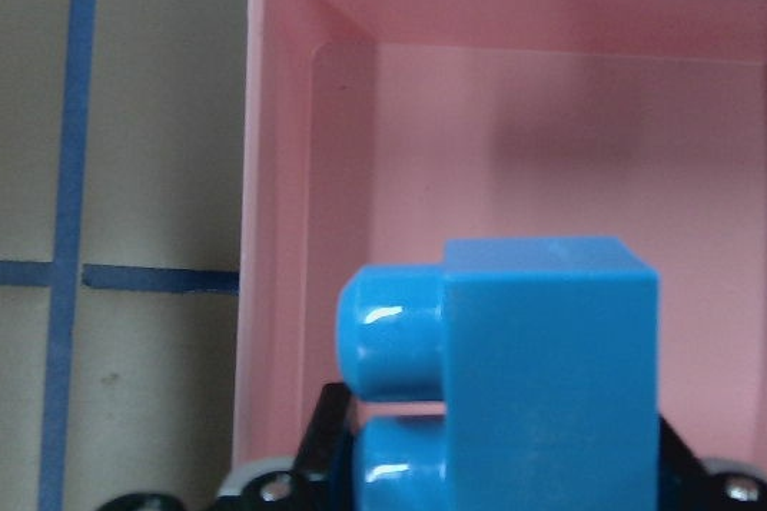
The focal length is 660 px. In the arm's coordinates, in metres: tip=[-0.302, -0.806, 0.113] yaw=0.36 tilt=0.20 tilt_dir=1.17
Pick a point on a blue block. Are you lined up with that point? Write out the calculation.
Blue block: at (531, 334)
Spot straight below the gripper: (490, 411)
Gap right in the image ≈ -0.001 m
Gap up in the image ≈ 0.028 m
Image right, in the arm's axes = (cos(yaw), sin(yaw)) = (cos(0.36), sin(0.36)) = (0.936, 0.352)
Image up, in the arm's axes = (-sin(yaw), cos(yaw)) = (-0.352, 0.936)
Move = gap right × image right + gap up × image up = -0.001 × (0.936, 0.352) + 0.028 × (-0.352, 0.936) = (-0.011, 0.026) m
Target = tip + move = (-0.302, -0.806) + (-0.011, 0.026) = (-0.313, -0.780) m
Length of the move = √((-0.011)² + 0.026²) = 0.028 m
Lined up (within 0.02 m)? 0.028 ≥ 0.02, so no
